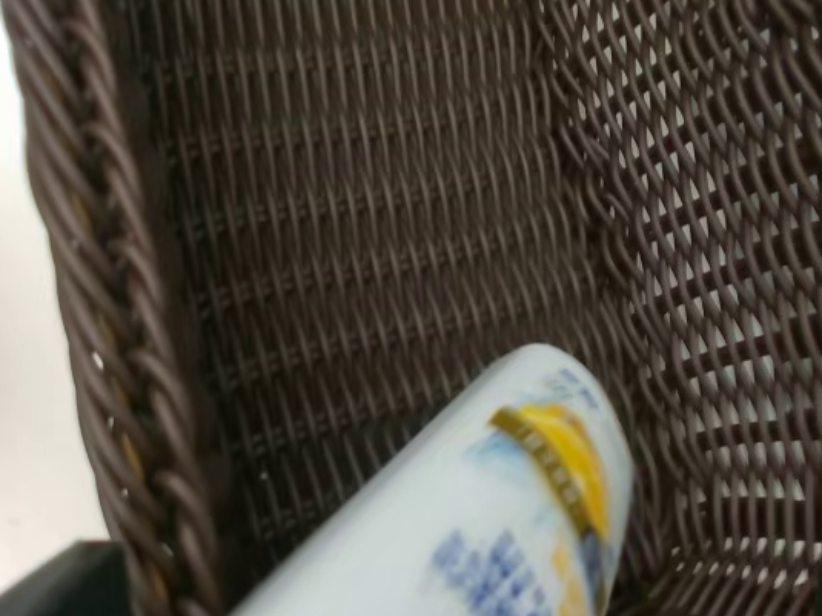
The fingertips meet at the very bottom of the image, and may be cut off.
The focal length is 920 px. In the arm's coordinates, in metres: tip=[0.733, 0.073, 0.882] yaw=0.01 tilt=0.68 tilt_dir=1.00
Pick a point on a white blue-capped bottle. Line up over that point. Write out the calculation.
White blue-capped bottle: at (473, 530)
Where the gripper would land: (380, 569)
Error right in the image ≈ 0.023 m
Error up in the image ≈ 0.006 m
Image right, in the arm's axes = (cos(yaw), sin(yaw)) = (cos(0.01), sin(0.01)) = (1.000, 0.010)
Image up, in the arm's axes = (-sin(yaw), cos(yaw)) = (-0.010, 1.000)
Move = error right × image right + error up × image up = 0.023 × (1.000, 0.010) + 0.006 × (-0.010, 1.000) = (0.023, 0.006) m
Target = tip + move = (0.733, 0.073) + (0.023, 0.006) = (0.756, 0.079) m
Distance to move = √(0.023² + 0.006²) = 0.024 m
Lined up before the move (within 0.02 m)? 0.024 ≥ 0.02, so no
